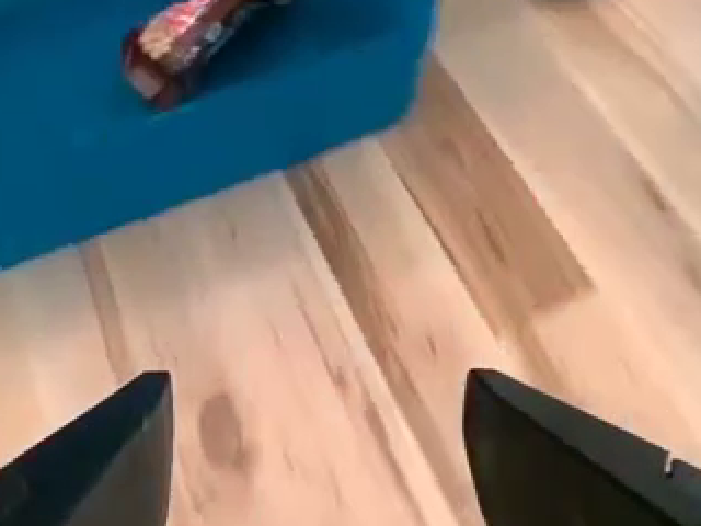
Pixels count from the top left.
<question>Starting from the middle of the photo, should the arm slide right or left to avoid the dark brown candy bar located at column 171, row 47?</question>
<answer>right</answer>
<question>After turning this image 90 degrees to the right, is the dark brown candy bar in the top or bottom half?</question>
<answer>top</answer>
